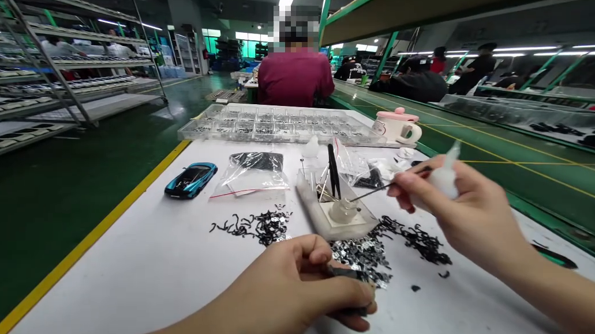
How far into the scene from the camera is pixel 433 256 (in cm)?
24.8

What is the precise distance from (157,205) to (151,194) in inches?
1.09

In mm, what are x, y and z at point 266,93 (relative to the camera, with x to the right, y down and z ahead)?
(-190, -586, 1037)

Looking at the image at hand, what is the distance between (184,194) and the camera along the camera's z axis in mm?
252

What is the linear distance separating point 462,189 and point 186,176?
0.326 meters

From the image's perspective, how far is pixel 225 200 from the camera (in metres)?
0.269

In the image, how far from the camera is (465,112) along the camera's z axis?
1132 mm

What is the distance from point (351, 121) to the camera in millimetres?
633

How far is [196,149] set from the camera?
15.49 inches

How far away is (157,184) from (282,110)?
52.4cm

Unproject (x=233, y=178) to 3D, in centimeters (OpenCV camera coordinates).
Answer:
(-11.0, 2.5, 30.9)

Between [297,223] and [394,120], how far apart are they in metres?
0.450

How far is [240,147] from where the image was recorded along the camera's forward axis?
42.0cm

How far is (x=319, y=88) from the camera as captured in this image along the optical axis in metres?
1.141

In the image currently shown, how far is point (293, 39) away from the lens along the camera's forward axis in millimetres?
1134

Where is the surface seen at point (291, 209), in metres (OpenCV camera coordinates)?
(-0.010, 0.079, 0.275)

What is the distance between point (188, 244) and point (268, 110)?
0.585 meters
